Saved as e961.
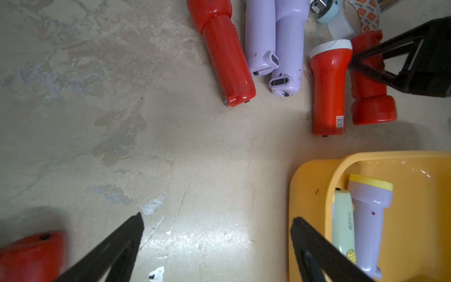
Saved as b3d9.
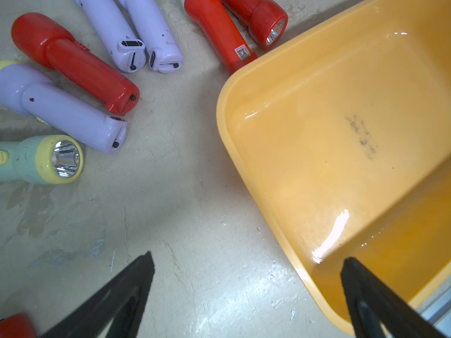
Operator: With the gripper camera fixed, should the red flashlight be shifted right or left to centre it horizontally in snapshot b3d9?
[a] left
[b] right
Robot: b
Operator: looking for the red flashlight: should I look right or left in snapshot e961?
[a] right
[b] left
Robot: a
